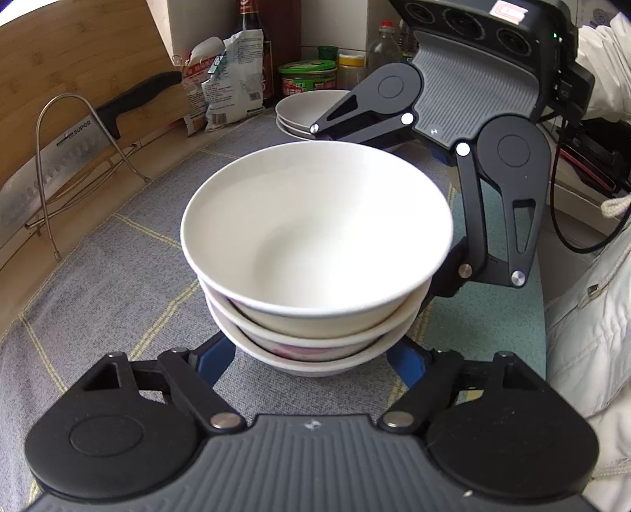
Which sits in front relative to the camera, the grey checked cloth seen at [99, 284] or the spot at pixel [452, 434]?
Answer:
The closer one is the spot at pixel [452, 434].
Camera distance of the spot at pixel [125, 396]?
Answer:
That's 6.1 cm.
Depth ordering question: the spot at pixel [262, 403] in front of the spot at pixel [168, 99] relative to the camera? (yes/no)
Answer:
yes
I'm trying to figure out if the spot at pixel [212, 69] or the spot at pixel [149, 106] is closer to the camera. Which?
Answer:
I'd say the spot at pixel [149, 106].
